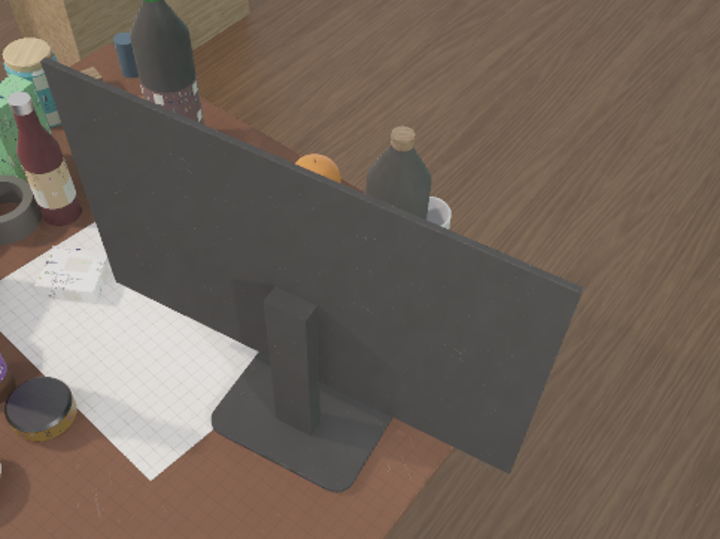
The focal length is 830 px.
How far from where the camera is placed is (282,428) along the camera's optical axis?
113.4cm

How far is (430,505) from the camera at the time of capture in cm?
206.9

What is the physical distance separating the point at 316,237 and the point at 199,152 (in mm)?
143

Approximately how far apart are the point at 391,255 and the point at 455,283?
0.069 meters

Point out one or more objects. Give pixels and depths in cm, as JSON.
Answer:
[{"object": "bottle", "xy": [43, 164], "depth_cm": 126.5}, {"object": "box", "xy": [73, 274], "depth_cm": 126.8}]

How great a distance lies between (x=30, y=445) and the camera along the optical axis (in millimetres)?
1122

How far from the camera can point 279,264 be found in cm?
91.3

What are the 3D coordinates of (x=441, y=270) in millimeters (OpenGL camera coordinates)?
(77, -1, -777)

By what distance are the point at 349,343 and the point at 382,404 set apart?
0.111 metres

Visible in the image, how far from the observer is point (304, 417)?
43.07 inches

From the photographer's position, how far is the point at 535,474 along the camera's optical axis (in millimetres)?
2128

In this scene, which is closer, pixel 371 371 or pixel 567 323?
pixel 567 323

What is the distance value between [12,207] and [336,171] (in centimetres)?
52.4

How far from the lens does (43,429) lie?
1.102 metres

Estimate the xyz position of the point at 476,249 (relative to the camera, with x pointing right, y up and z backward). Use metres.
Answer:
(0.103, 0.018, -0.733)

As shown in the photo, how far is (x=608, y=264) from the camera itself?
8.494ft
